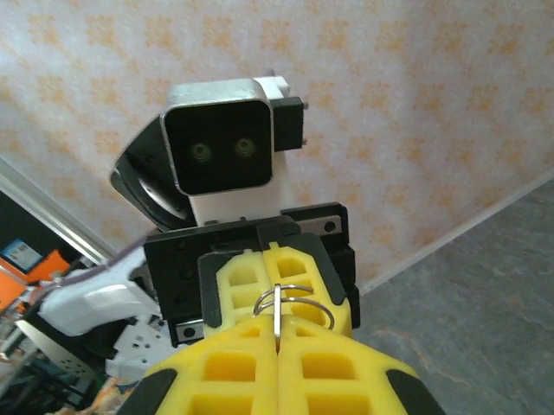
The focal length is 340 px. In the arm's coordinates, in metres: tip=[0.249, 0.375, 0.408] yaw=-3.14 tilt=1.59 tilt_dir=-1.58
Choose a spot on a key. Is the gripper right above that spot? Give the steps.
Key: at (275, 314)
Where the gripper would land: below the image
Error right in the image ≈ 0.005 m
Error up in the image ≈ -0.004 m
Image right, in the arm's axes = (cos(yaw), sin(yaw)) = (cos(-3.14), sin(-3.14)) = (-1.000, -0.002)
Image up, in the arm's axes = (-sin(yaw), cos(yaw)) = (0.002, -1.000)
Move = error right · image right + error up · image up = 0.005 · (-1.000, -0.002) + (-0.004) · (0.002, -1.000) = (-0.005, 0.004) m
Goal = tip + move = (0.249, 0.375) + (-0.005, 0.004) = (0.244, 0.379) m
Length of the move = √((-0.005)² + 0.004²) = 0.006 m
Lined up (within 0.02 m)? 0.006 < 0.02, so yes
